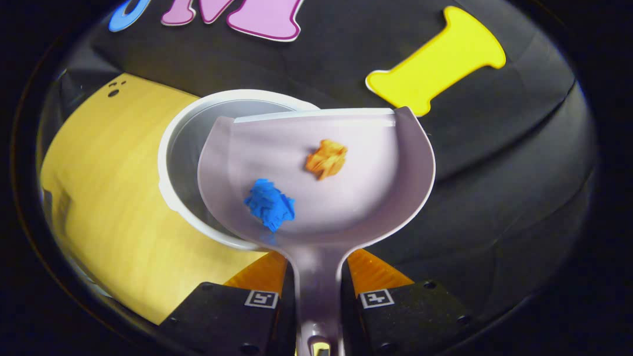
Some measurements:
Would cropping away the left half of this picture keep the part of the white ribbed garbage bin at <178, 153> in view?
Options: yes | no
no
Which half, bottom or top, does the white ribbed garbage bin at <178, 153> occupy after the frame is given a three-quarter turn clockwise?
Options: top | bottom
bottom
